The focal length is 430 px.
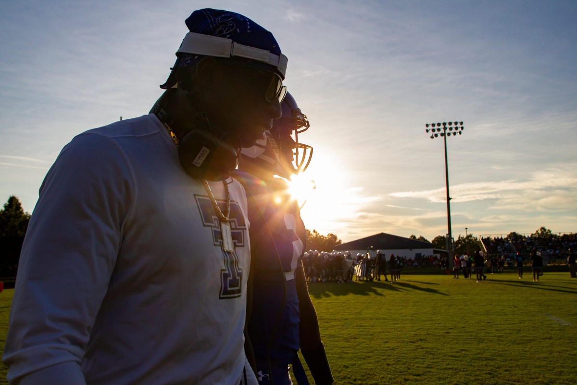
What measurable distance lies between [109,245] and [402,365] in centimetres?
665

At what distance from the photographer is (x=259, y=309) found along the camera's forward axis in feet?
8.87

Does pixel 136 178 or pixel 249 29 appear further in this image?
pixel 249 29

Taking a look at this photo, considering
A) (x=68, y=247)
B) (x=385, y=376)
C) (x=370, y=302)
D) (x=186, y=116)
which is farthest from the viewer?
(x=370, y=302)

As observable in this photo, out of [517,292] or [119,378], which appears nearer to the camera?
[119,378]

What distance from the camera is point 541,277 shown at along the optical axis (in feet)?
94.3

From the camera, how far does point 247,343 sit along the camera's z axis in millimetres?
2014

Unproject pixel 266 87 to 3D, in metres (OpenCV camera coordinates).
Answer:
(-0.09, -0.45, 1.82)

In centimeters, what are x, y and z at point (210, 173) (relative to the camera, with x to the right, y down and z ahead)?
(-28, -7, 152)

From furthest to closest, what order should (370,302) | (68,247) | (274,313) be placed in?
(370,302) → (274,313) → (68,247)

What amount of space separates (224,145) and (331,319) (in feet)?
35.1

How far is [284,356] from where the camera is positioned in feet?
8.71

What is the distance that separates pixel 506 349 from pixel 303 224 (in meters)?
6.53

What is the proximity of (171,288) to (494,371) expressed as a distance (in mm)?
6678

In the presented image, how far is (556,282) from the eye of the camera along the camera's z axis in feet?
77.4

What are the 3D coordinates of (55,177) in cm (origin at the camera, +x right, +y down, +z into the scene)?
(-61, -4, 112)

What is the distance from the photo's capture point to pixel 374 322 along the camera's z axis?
1104 centimetres

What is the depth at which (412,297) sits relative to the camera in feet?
55.8

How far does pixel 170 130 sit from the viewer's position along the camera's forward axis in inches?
60.7

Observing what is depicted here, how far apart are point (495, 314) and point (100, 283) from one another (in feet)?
42.6

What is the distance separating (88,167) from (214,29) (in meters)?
0.86

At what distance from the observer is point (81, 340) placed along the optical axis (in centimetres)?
108

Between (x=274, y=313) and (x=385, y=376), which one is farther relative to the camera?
(x=385, y=376)
